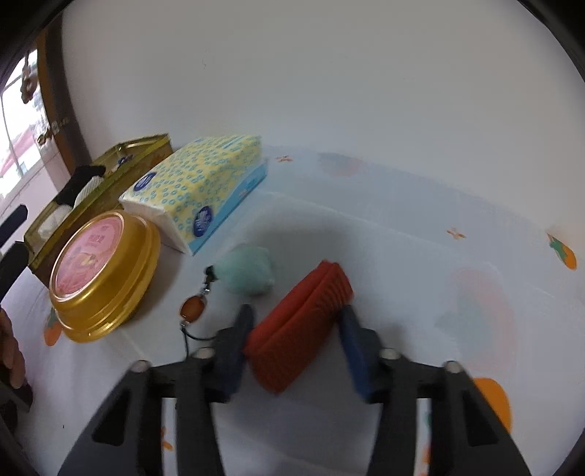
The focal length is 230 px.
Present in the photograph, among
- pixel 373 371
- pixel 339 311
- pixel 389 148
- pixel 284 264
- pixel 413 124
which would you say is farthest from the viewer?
pixel 389 148

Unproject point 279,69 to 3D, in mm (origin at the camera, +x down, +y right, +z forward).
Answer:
(-212, -19, 201)

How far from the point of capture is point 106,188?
0.666 feet

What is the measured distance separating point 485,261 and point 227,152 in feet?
0.838

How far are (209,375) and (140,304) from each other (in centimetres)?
11.4

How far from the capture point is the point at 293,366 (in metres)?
0.098

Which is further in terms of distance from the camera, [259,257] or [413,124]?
[413,124]

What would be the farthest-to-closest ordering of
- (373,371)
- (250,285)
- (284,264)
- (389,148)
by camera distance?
(389,148)
(284,264)
(250,285)
(373,371)

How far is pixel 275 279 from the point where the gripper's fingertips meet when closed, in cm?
3.4

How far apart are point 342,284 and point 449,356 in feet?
0.289

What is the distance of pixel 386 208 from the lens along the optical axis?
20.2 cm

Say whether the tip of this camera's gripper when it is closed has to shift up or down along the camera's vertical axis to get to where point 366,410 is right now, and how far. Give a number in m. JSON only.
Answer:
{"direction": "down", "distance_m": 0.047}

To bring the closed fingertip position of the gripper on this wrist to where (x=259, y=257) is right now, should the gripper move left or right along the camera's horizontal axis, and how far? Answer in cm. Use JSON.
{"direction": "left", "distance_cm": 2.5}

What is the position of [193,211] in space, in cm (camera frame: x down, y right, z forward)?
(-3.2, -8.0, 16.2)

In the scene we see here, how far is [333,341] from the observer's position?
124 mm

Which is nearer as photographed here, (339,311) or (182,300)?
(339,311)

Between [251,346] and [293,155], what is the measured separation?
25.7cm

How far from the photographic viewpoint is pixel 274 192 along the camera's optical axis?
0.738ft

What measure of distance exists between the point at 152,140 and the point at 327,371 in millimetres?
390

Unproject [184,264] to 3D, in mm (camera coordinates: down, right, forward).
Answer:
(10, -90, 166)

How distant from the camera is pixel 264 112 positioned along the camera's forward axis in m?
0.255

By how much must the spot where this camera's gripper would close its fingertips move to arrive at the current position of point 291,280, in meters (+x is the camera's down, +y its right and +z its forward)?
(-0.017, -0.004, 0.024)

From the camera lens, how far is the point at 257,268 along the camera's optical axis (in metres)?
0.139

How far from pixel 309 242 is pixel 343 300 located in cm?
6.9

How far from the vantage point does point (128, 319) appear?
129 millimetres

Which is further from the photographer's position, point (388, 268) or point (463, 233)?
point (463, 233)

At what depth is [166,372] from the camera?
0.069 m
